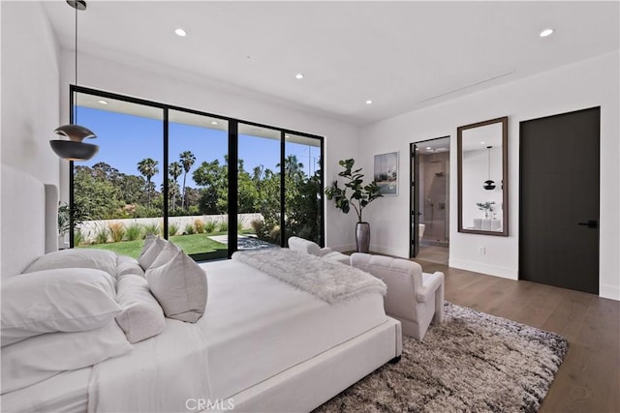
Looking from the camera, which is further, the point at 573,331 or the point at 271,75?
the point at 271,75

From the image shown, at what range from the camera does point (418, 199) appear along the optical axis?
552 cm

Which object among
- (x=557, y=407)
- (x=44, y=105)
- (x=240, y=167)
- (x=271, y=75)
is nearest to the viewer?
(x=557, y=407)

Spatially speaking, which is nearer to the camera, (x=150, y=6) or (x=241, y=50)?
(x=150, y=6)

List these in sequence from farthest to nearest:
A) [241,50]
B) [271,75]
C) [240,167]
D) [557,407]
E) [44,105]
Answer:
[240,167] > [271,75] > [241,50] > [44,105] > [557,407]

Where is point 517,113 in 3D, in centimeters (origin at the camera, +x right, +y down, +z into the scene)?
(309, -138, 392)

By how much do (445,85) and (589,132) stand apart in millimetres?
1868

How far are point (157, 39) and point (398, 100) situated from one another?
3662mm

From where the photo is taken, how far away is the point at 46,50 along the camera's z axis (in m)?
2.34

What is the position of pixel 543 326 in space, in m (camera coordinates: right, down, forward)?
(2.21, 1.14, 2.49)

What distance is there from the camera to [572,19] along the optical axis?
100 inches

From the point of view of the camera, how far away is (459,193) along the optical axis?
14.9 ft

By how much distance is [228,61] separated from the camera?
330 cm

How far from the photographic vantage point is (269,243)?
493 centimetres

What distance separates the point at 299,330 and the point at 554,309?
10.2 feet

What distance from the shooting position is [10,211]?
4.49 ft

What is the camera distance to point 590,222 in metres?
3.36

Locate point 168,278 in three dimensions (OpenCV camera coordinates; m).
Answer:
(-0.74, 0.37, 1.37)

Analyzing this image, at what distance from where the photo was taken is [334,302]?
161 centimetres

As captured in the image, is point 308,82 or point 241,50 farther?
point 308,82

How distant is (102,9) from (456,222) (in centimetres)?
544

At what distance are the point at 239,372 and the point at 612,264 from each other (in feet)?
14.5

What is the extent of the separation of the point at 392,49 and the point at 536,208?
10.0 ft
